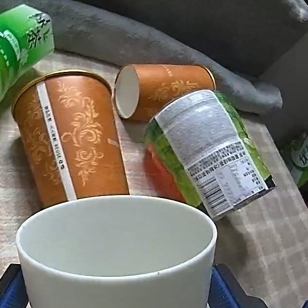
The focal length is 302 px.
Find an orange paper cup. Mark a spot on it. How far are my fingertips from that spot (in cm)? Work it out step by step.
Where the fingertips would meet: pixel (118, 267), depth: about 13.1 cm
Orange paper cup: pixel (71, 143), depth: about 16.5 cm
Ahead = object depth - fingertip depth = 16.5 - 13.1 = 3.4 cm
Right of the fingertips: about -2.6 cm
Down from the fingertips: about -6.0 cm
Straight-line distance = sqrt(ahead^2 + right^2 + down^2) = sqrt(3.4^2 + (-2.6)^2 + (-6.0)^2) = 7.4 cm
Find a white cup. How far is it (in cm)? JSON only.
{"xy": [120, 304], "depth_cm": 8.0}
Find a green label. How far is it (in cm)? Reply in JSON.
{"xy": [208, 148], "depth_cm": 20.9}
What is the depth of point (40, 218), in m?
0.12
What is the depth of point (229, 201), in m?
0.20
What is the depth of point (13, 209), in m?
0.19
